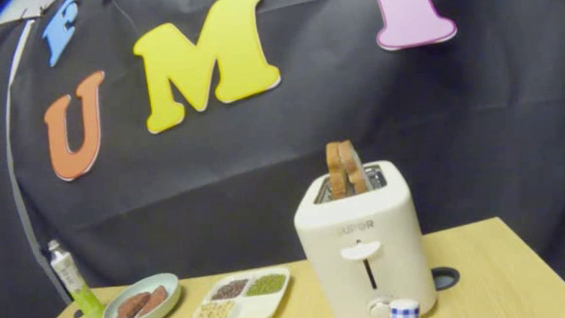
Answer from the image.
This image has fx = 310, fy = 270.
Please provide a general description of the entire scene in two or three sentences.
A light wooden table holds a white appliance with slices of bread standing in its top, a divided tray of small grains or beans, a shallow dish of brown food and a bottle with green contents. Behind the table hangs a dark backdrop decorated with large, brightly coloured letters.
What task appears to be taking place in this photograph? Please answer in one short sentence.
Bread appears to be in the process of being toasted.
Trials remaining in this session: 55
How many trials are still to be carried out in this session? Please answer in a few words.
55 trials remain.
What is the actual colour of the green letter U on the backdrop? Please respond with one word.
Orange.
How far is the black cloth wall at column 513, row 122 away from the surface at column 502, row 197? A rough figure will do. Don't use digits.
eighteen centimetres
